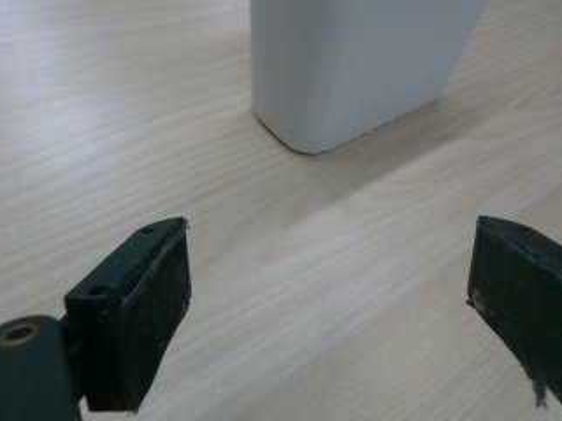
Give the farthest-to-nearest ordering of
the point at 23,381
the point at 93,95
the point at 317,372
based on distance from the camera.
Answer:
1. the point at 93,95
2. the point at 317,372
3. the point at 23,381

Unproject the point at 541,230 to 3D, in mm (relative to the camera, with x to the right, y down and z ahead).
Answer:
(156, 12, 219)

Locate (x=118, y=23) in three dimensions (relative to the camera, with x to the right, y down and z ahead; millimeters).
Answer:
(-133, -153, 315)

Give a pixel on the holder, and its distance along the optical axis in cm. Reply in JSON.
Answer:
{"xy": [359, 72], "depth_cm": 20.0}

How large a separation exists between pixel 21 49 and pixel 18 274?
0.193 meters

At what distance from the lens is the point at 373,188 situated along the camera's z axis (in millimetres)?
226

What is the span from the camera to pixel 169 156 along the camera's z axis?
0.227m

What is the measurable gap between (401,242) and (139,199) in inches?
5.59

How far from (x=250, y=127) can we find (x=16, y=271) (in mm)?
149

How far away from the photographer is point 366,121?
0.786ft

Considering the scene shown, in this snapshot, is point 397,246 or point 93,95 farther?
point 93,95

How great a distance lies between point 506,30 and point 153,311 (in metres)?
0.447

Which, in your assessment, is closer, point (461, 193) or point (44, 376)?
point (44, 376)

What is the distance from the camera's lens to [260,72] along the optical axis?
0.222m

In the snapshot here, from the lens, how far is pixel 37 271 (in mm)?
175

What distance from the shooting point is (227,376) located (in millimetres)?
154

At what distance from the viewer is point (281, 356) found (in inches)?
6.30

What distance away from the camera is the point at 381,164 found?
0.788 feet
